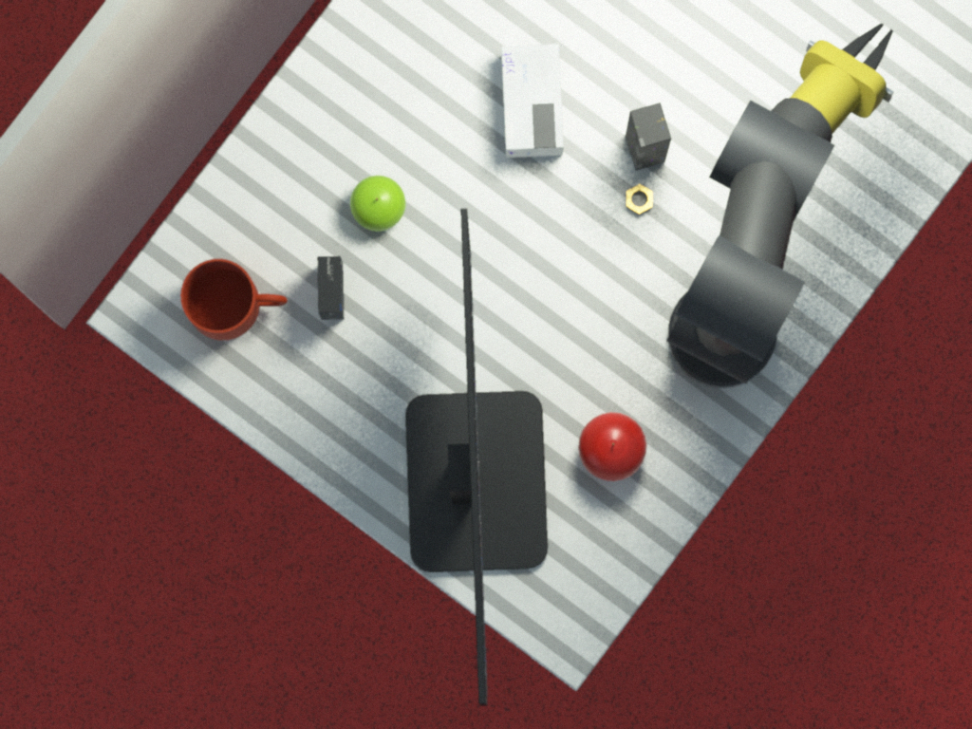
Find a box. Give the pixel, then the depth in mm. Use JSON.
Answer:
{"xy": [330, 288], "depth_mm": 5036}

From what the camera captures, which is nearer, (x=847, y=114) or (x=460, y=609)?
(x=847, y=114)

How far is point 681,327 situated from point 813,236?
0.260 metres

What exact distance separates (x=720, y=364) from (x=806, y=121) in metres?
0.378

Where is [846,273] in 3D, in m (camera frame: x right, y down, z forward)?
(0.446, -0.112, 5.119)

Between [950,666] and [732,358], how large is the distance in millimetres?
1158

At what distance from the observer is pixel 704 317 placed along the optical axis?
459.4cm

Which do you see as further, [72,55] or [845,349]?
[845,349]

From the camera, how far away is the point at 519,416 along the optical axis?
5.095 m

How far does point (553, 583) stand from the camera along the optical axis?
5.087m

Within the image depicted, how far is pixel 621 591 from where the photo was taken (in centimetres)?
508.5

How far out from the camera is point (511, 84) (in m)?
5.070

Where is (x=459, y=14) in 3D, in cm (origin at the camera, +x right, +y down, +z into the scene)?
(-3.3, -43.6, 515.1)

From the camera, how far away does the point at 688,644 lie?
235.02 inches

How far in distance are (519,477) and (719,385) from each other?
0.271 meters

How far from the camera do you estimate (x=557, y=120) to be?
5.066m

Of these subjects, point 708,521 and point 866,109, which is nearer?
point 866,109

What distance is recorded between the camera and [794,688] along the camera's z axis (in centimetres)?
596.3
